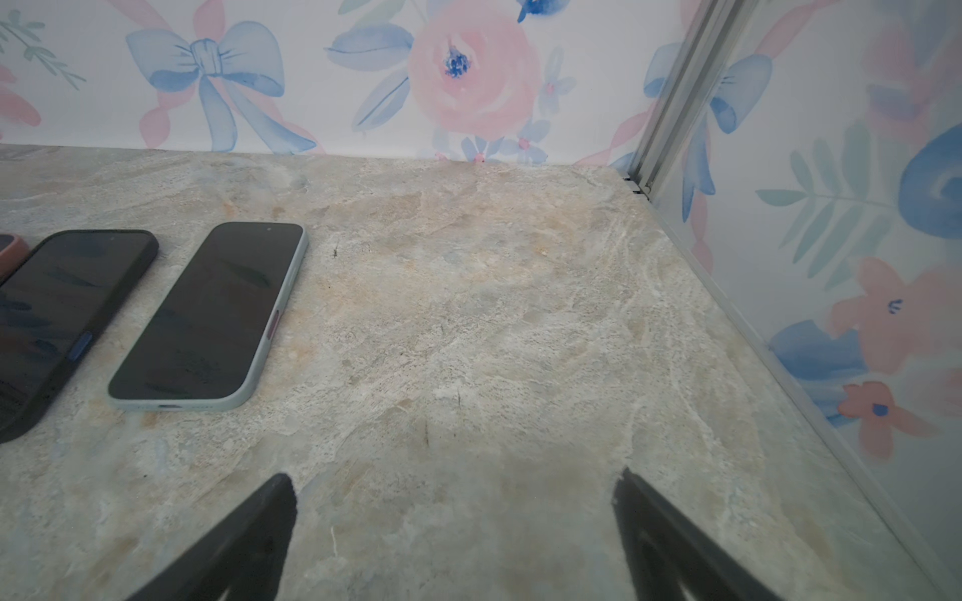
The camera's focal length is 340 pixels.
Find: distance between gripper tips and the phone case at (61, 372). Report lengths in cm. 23.6 centimeters
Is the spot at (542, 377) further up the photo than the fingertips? yes
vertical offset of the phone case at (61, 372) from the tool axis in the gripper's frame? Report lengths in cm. down 2.9 centimeters
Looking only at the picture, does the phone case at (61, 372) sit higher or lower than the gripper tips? higher
